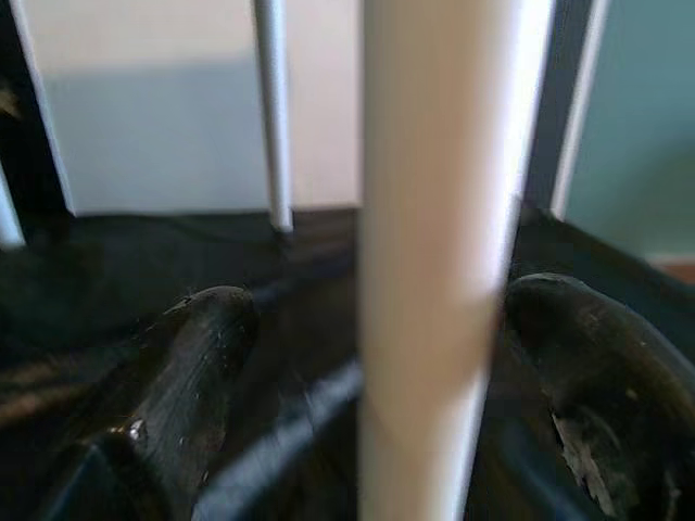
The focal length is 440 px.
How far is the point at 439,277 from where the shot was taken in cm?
8.1

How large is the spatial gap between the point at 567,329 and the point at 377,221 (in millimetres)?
38

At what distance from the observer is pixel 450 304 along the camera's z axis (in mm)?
83

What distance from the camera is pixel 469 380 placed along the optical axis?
0.298ft

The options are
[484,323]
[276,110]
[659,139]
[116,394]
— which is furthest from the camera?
[659,139]

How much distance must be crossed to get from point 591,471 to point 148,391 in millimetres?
70

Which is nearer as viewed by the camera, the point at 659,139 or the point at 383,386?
the point at 383,386

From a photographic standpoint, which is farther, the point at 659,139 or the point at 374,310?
the point at 659,139

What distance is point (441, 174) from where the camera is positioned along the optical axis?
0.242ft

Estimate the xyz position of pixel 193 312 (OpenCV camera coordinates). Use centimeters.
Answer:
(-2.8, 1.0, 7.7)

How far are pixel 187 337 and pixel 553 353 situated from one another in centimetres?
6.3

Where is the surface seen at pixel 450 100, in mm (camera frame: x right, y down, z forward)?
(16, -24, 70)

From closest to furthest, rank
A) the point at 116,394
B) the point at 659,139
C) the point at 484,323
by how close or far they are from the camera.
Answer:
the point at 116,394 → the point at 484,323 → the point at 659,139

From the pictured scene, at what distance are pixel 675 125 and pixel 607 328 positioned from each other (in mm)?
1043

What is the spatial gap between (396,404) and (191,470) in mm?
43

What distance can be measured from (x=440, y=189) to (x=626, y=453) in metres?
0.049

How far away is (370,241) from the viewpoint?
0.087m

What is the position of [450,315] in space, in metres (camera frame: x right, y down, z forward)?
(0.019, 0.012, 0.083)

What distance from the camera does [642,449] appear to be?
0.201 feet

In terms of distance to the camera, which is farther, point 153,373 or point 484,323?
point 484,323

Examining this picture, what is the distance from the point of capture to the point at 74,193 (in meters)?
0.746

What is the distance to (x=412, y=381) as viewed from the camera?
0.089 m

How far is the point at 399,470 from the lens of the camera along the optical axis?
0.327ft
